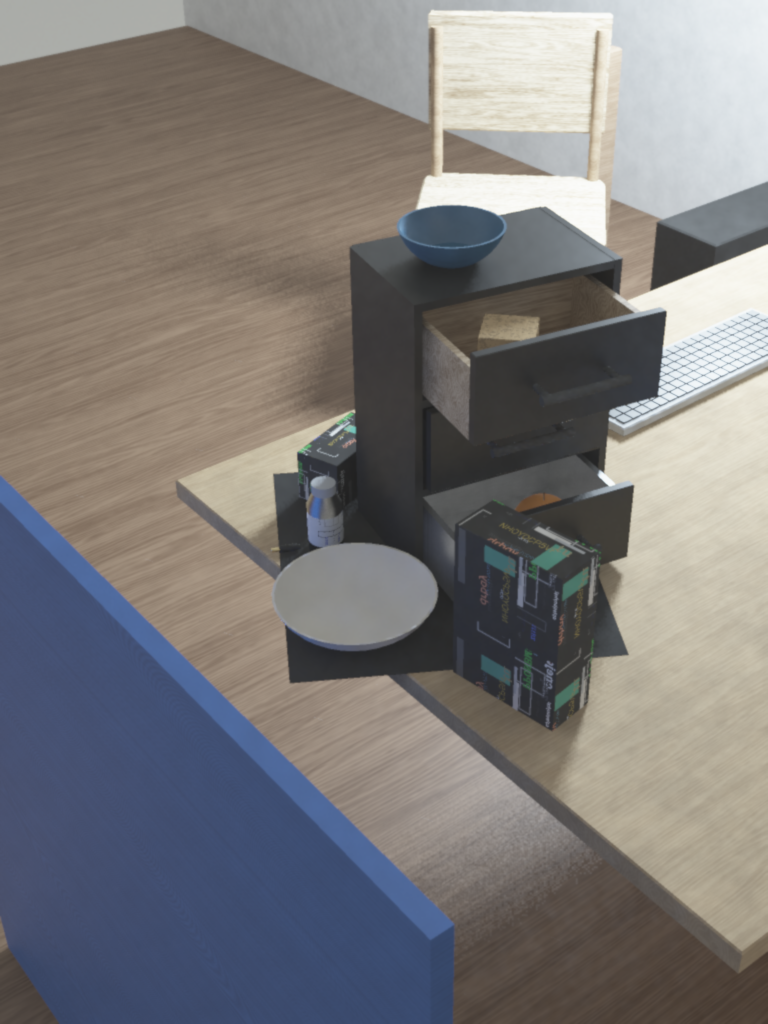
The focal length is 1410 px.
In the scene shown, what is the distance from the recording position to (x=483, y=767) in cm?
244.3

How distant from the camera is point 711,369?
211.8cm

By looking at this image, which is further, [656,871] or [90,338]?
[90,338]

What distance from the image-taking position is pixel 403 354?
157.9 cm

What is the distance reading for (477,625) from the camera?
1.519 m

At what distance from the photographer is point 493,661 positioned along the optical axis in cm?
152.6

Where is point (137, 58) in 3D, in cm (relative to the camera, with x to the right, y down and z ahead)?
(-101.7, -187.2, 583.7)

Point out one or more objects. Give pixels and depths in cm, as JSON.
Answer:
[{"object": "bowl", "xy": [354, 596], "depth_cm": 169.8}, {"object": "bottle", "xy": [324, 514], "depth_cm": 173.5}]

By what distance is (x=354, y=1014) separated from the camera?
3.475 feet

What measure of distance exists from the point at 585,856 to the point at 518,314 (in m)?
1.010

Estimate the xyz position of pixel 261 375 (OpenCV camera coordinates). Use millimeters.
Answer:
(-312, -348, 3603)

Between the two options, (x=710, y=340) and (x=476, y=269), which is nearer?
(x=476, y=269)

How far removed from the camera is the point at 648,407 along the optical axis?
6.657 feet

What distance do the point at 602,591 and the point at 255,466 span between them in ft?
1.731

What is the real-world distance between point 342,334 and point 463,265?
222.1 cm

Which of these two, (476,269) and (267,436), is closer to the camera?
(476,269)

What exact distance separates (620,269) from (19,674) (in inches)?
31.60

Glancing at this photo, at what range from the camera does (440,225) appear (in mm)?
1643
